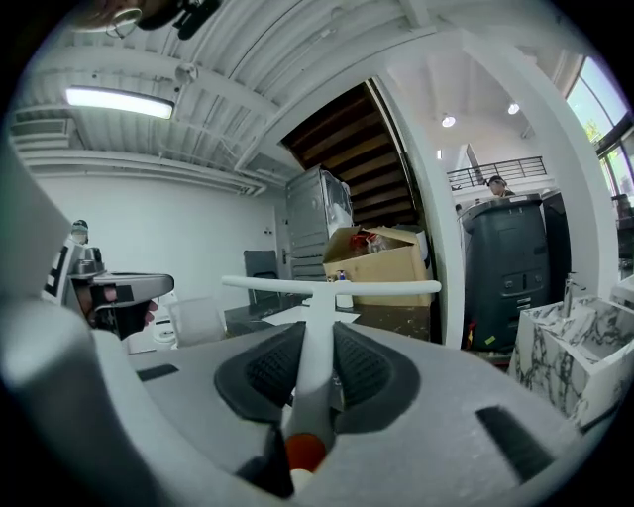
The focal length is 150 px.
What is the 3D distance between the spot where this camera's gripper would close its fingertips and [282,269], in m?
3.02

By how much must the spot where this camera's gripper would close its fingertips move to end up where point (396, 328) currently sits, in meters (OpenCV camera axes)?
(0.277, 0.221, 0.344)

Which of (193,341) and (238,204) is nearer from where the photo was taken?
(193,341)

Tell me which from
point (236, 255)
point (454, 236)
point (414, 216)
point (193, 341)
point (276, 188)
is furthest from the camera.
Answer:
point (276, 188)

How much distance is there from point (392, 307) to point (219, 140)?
2639mm

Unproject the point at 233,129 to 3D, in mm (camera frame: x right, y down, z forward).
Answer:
(-1106, -1554, 1456)

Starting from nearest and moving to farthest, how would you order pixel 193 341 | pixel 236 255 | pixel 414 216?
pixel 193 341 < pixel 414 216 < pixel 236 255

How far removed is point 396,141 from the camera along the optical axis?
4.559ft

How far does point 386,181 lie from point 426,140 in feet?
4.06

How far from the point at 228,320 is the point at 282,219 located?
269.6 cm

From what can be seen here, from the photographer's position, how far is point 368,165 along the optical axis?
178.4 cm

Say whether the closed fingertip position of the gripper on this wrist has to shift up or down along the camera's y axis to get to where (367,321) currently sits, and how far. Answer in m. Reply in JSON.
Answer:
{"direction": "down", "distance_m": 0.236}

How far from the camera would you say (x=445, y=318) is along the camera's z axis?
0.70 m

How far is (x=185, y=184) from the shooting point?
1.79 m

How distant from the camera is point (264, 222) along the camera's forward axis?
2.87 metres

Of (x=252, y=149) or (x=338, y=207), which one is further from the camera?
(x=252, y=149)

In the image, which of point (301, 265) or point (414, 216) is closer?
point (301, 265)

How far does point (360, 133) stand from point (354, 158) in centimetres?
33.7

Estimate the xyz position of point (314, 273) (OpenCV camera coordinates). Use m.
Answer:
(-0.040, 0.215, 1.306)

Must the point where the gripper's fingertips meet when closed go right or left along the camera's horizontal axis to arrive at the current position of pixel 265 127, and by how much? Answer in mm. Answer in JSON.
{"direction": "left", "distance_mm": 586}

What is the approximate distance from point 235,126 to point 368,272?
7.349 feet

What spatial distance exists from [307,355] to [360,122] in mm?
2042

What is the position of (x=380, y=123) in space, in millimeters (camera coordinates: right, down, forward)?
(679, -1389, 1280)

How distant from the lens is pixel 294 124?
4.501 ft

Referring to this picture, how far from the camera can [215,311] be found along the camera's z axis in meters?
1.09

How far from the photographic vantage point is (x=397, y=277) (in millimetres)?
638

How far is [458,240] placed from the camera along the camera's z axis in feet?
2.04
